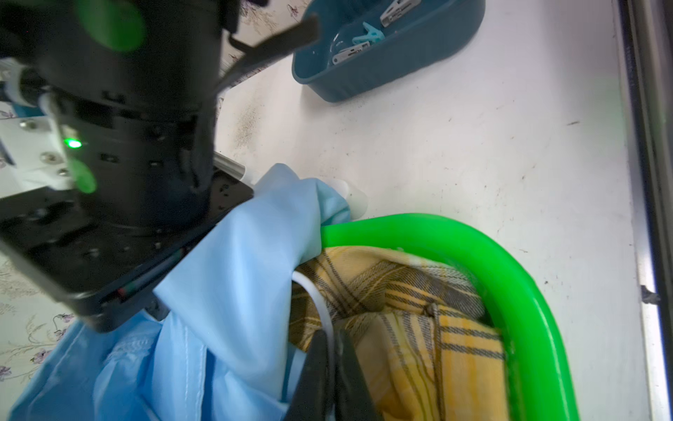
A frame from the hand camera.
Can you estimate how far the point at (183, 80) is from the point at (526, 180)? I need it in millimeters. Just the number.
242

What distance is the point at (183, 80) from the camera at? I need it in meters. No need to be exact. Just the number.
0.08

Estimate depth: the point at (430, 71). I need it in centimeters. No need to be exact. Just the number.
28

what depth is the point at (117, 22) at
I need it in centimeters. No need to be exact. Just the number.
6

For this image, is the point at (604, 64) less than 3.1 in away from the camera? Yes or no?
no

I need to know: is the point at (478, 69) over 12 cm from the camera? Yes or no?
yes

